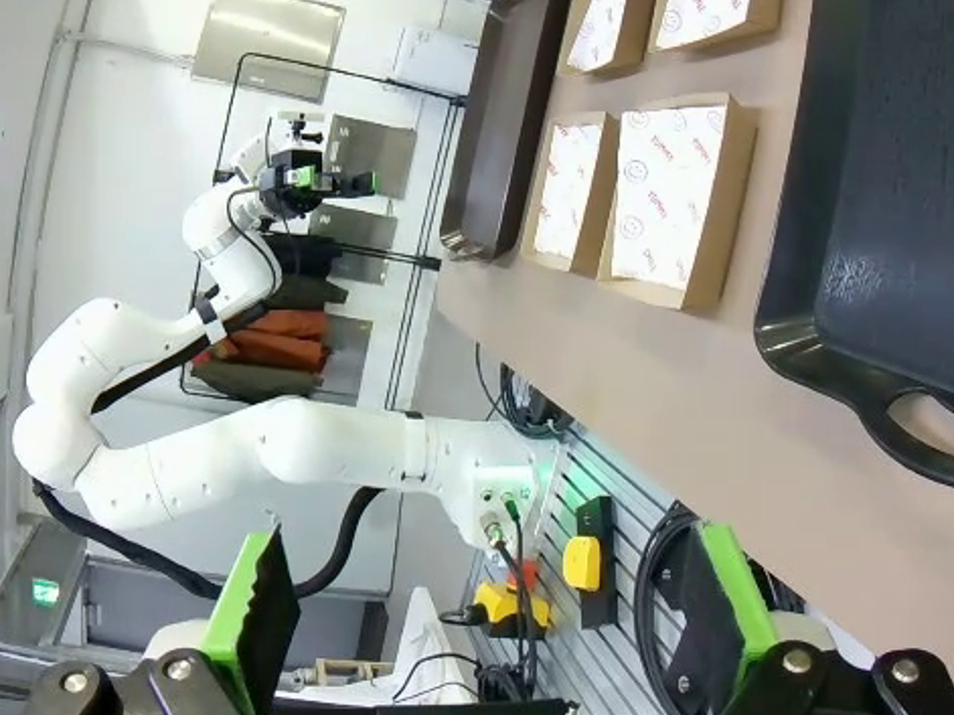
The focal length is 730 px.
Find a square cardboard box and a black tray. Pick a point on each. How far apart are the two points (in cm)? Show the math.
Square cardboard box: pixel (572, 201), depth ≈ 68.0 cm
Black tray: pixel (944, 252), depth ≈ 28.7 cm
Difference in the image plane ≈ 15.2 cm
Depth difference = 68.0 − 28.7 = 39.3 cm
Distance = √(difference in the image plane² + depth difference²) = √(15.2² + 39.3²) = 42.1 cm
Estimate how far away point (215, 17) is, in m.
4.105
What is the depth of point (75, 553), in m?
4.298
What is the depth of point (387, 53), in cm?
435.6
